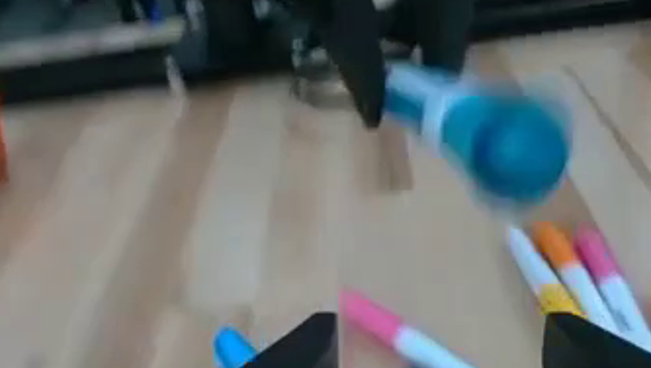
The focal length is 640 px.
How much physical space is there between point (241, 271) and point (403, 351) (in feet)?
0.37

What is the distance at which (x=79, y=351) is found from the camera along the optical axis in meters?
0.31

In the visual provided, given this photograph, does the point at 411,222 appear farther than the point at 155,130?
No

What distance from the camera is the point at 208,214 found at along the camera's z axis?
391 mm

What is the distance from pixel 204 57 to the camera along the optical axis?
1.847 feet

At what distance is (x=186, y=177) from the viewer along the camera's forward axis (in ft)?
1.43

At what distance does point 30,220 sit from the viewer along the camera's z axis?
423 mm

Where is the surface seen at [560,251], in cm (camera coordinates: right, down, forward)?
(11.0, 3.2, 28.7)

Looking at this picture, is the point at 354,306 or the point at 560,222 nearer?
the point at 354,306

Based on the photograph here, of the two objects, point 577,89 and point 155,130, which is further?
point 155,130

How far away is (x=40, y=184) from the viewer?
0.46 meters

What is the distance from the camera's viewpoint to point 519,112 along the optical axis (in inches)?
3.60

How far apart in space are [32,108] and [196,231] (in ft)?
0.97

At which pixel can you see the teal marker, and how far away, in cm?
(499, 141), 9.0 cm

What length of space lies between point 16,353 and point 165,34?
1.505 feet

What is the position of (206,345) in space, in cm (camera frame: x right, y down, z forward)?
(-5.4, 7.5, 29.4)

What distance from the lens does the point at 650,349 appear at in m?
0.23

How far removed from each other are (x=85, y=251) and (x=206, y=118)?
16.6 centimetres
